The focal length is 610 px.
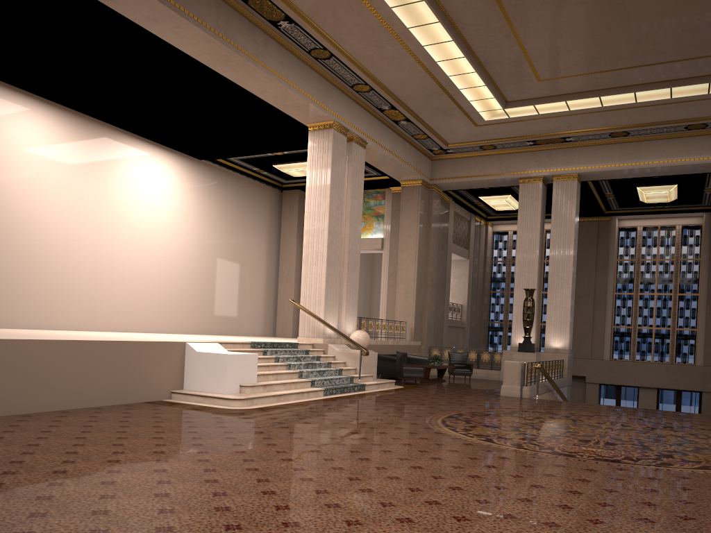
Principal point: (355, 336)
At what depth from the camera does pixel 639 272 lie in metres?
24.1

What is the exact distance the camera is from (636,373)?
2325 cm

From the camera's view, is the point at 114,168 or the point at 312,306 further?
the point at 114,168

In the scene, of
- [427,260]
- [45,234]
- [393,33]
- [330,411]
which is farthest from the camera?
[427,260]

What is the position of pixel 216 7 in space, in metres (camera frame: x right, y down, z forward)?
(-2.46, -5.84, 10.86)

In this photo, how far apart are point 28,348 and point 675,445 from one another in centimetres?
854

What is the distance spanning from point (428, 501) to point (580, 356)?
70.8 ft

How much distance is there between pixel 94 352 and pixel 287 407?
3.01 meters

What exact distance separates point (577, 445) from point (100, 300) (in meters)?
12.7

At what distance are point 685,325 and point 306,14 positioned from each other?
1878cm

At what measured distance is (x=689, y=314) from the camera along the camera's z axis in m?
23.3

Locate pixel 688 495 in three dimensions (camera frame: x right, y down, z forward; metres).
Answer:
(2.87, 1.37, 5.27)

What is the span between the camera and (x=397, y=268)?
20.2 metres

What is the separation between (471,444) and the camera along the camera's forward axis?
7.30 metres

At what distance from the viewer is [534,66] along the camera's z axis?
45.0 feet

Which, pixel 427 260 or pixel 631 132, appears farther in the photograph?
pixel 427 260

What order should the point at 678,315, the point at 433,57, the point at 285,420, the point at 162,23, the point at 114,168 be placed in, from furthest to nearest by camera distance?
the point at 678,315, the point at 114,168, the point at 433,57, the point at 162,23, the point at 285,420

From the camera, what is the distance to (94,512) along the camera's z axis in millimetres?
4000

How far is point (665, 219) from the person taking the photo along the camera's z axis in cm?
2374

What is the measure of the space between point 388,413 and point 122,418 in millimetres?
3981

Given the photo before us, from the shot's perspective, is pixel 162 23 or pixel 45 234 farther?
pixel 45 234

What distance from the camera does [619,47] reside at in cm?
1265

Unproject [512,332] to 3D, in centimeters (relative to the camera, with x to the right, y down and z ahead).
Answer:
(492, -14, 1913)
